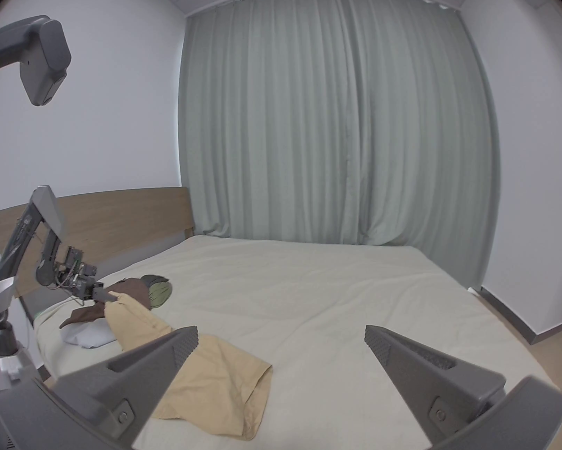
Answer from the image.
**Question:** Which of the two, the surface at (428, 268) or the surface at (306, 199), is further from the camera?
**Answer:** The surface at (306, 199).

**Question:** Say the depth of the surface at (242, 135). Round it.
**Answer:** 5 feet.

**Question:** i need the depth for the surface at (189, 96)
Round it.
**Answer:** 4 feet.

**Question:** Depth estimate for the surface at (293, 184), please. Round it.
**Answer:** 5 feet.

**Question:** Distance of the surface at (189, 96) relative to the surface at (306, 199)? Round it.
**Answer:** 5 feet.

